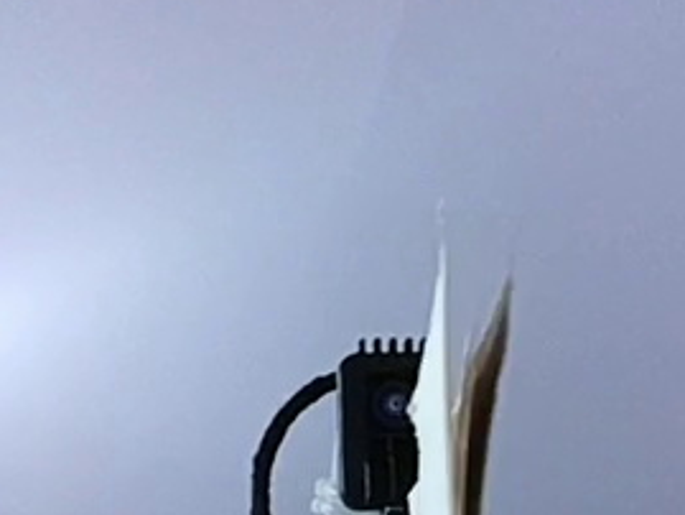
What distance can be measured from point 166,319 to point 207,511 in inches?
5.89

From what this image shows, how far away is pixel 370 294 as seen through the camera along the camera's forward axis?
0.651 metres

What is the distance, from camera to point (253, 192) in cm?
67.1

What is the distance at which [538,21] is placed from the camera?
2.176 ft

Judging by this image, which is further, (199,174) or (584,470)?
(199,174)

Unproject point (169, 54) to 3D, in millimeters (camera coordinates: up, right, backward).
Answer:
(166, -142, -694)

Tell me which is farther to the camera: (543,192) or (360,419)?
(543,192)

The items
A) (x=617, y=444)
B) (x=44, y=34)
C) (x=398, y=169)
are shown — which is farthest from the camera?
(x=44, y=34)

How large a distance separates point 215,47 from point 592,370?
0.389m

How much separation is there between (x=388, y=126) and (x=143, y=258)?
214 mm

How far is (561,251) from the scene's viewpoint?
63.9 cm

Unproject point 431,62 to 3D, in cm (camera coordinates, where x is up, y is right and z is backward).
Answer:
(15.2, 6.6, -66.8)

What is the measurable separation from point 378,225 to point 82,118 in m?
0.261

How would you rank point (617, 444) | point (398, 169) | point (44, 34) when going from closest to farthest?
1. point (617, 444)
2. point (398, 169)
3. point (44, 34)

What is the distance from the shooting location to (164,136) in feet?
2.250

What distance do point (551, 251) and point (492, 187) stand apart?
0.065m

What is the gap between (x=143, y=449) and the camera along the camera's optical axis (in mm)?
657

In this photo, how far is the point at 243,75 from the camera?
0.684 meters

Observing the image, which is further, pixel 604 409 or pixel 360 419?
pixel 604 409

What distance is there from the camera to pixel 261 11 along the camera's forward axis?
0.690m

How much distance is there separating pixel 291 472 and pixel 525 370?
191mm

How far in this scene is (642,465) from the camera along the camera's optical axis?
0.612m

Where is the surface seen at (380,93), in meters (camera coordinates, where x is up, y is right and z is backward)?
(0.127, 0.028, -0.670)
